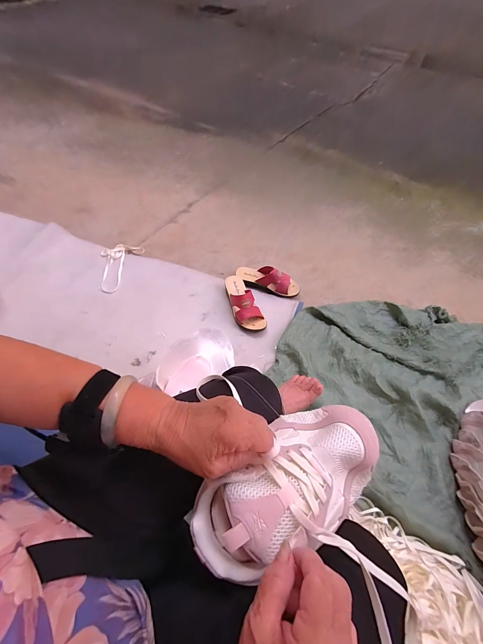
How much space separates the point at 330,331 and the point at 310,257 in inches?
13.99

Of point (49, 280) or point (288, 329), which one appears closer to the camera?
point (288, 329)

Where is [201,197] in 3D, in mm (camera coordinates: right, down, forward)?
(-186, -585, 1359)

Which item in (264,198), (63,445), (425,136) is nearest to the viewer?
(63,445)

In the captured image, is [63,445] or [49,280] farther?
[49,280]

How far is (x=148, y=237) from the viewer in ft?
3.84

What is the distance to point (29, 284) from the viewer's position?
1003 mm

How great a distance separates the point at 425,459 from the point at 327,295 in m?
0.56

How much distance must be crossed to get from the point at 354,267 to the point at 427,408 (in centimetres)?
56.5

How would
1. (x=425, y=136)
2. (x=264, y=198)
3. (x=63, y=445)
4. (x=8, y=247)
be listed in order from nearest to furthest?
1. (x=63, y=445)
2. (x=8, y=247)
3. (x=264, y=198)
4. (x=425, y=136)

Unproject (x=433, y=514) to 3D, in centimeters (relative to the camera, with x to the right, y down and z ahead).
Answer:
(43.5, 43.6, 65.7)

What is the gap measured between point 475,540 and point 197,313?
0.89m

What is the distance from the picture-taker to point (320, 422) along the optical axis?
0.35 metres

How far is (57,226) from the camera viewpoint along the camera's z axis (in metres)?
1.15

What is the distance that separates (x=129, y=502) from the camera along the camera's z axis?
1.005 feet

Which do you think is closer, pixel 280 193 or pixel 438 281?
pixel 438 281

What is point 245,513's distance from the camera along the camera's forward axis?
0.894 feet

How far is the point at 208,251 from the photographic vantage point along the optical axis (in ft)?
3.75

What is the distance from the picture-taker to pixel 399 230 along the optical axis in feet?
4.24

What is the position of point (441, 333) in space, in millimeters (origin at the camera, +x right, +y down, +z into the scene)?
(639, 37, 926)

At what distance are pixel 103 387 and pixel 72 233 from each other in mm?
1135

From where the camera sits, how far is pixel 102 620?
235mm

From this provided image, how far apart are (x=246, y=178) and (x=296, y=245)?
53.6 centimetres
